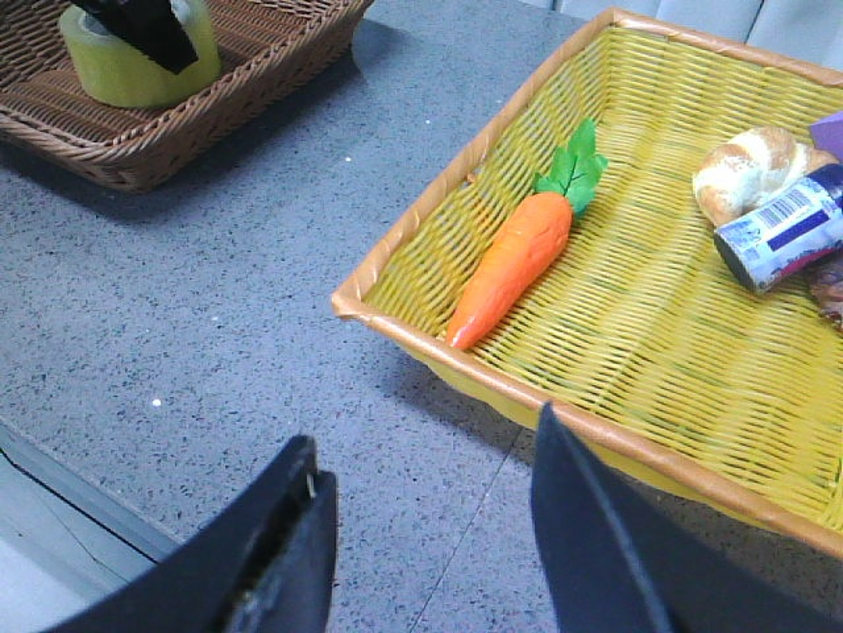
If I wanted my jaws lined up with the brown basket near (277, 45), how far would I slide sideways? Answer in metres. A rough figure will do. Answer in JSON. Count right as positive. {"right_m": -0.11}
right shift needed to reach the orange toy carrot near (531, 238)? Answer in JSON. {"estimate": true}
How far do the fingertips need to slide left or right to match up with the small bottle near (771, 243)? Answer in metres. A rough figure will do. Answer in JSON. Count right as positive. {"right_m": 0.20}
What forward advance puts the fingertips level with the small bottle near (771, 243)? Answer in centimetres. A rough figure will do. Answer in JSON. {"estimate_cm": 27}
